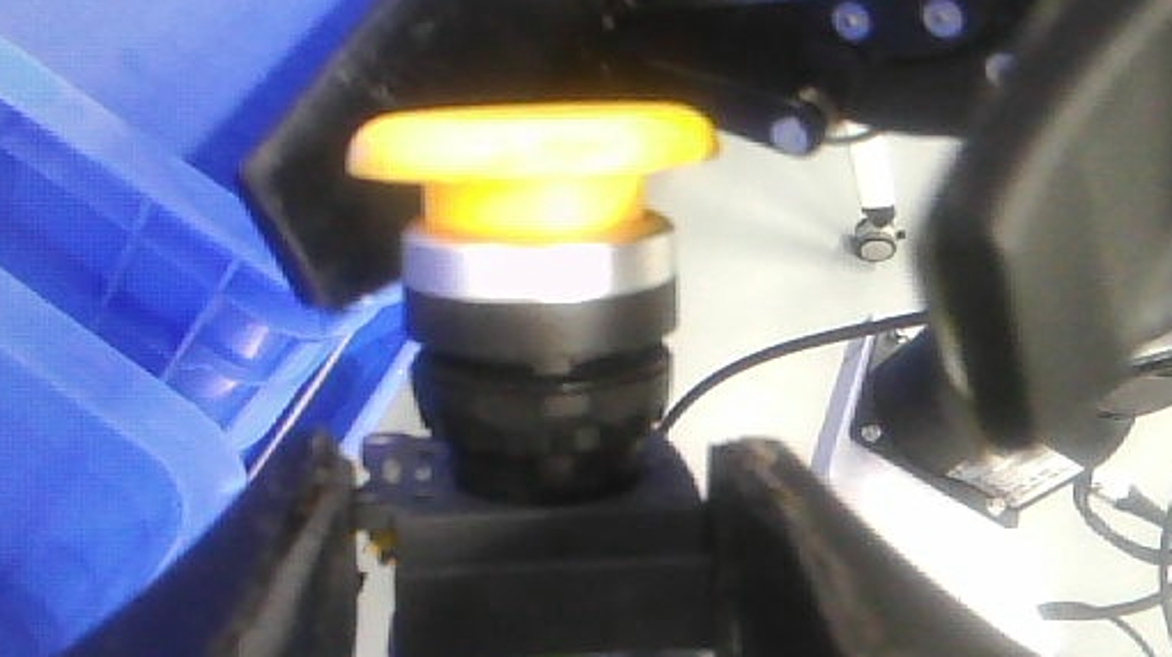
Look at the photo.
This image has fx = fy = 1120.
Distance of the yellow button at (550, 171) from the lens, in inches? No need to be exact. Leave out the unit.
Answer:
4
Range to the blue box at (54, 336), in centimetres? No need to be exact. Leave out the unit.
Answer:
26
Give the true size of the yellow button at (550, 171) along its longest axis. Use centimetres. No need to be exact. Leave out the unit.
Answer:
3
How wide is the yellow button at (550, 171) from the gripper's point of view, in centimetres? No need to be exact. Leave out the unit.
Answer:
1
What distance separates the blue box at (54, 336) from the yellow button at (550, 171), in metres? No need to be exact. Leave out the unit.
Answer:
0.20
